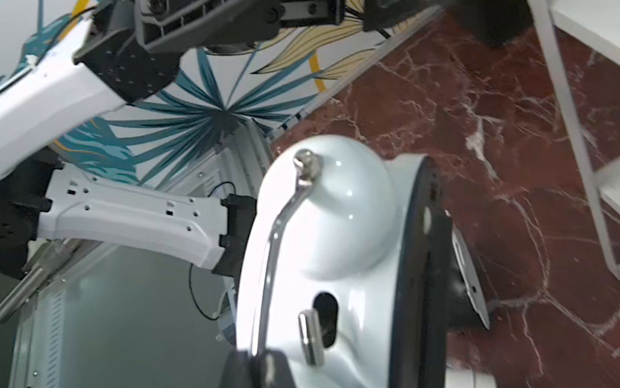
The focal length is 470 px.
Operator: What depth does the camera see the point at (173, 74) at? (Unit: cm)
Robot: 32.3 centimetres
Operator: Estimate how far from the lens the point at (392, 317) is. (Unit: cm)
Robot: 12.0 centimetres
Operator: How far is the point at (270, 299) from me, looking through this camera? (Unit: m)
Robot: 0.128 metres
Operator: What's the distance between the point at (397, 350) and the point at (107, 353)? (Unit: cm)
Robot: 75.1 centimetres
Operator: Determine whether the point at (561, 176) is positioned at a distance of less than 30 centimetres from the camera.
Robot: no
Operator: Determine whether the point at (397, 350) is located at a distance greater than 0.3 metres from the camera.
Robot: no
